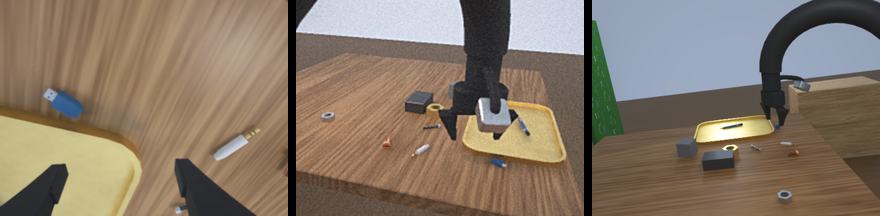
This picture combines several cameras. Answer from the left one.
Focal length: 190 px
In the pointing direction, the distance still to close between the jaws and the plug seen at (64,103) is 28 millimeters.
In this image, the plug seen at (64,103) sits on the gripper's left.
